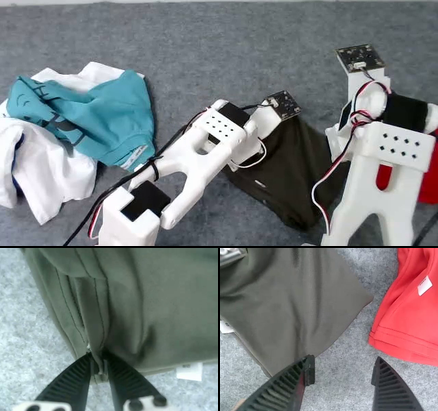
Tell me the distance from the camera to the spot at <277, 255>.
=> Looks like 209 mm.
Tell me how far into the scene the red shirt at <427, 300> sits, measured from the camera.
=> That's 210 mm.
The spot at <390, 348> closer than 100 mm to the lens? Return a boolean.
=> false
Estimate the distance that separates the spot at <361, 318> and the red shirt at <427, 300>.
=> Roughly 76 mm.
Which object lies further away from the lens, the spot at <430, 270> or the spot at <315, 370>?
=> It would be the spot at <315, 370>.
